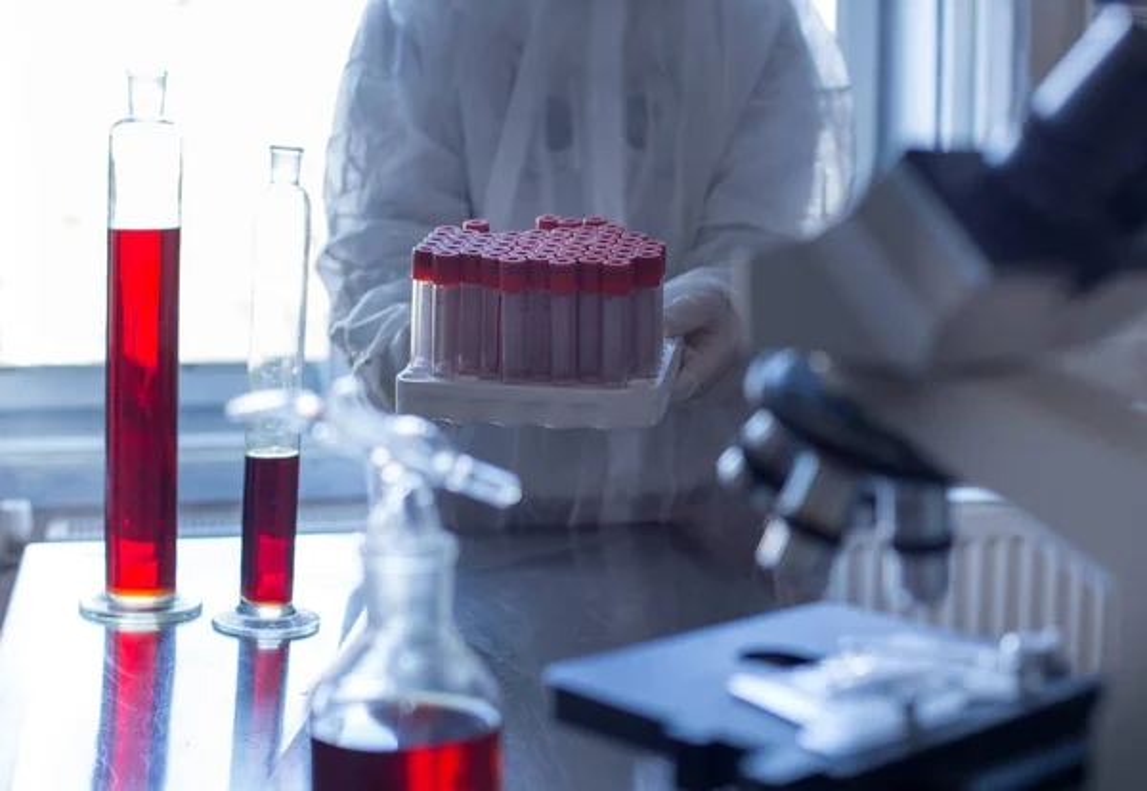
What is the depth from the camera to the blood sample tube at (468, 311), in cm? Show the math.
Edge pixels: (470, 247), (470, 375)
Actual size parallel to the image plane ≈ 7.8 cm
Apparent size = 375 - 247 = 128 px
Focal length ≈ 2760 px
Depth = focal length × actual size / apparent size = 2760 × 7.8 / 128 = 168.2 cm
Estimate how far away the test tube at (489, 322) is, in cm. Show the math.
Edge pixels: (490, 251), (489, 378)
Actual size parallel to the image plane ≈ 7.7 cm
Apparent size = √((490 - 489)² + (378 - 251)²) = 127 px
Depth = focal length × actual size / apparent size = 2760 × 7.7 / 127 = 167.3 cm
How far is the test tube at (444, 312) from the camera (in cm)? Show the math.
Edge pixels: (446, 249), (446, 375)
Actual size parallel to the image plane ≈ 7.7 cm
Apparent size = 375 - 249 = 126 px
Depth = focal length × actual size / apparent size = 2760 × 7.7 / 126 = 168.7 cm
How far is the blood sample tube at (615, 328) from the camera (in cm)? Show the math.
Edge pixels: (617, 255), (617, 385)
Actual size parallel to the image plane ≈ 7.9 cm
Apparent size = 385 - 255 = 130 px
Depth = focal length × actual size / apparent size = 2760 × 7.9 / 130 = 167.7 cm
